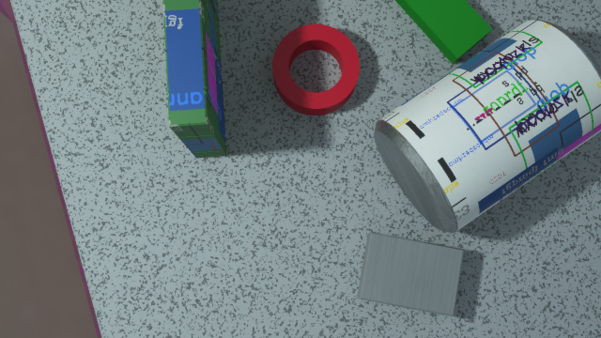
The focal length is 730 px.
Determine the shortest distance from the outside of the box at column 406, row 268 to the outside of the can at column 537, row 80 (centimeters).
0.9 cm

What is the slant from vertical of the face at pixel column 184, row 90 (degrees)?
90 degrees

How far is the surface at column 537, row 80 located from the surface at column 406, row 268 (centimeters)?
12.5 cm

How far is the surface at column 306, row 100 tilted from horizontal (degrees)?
1 degree

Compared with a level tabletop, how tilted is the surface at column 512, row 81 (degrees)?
19 degrees

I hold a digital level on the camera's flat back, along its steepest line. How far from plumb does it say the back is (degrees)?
82 degrees

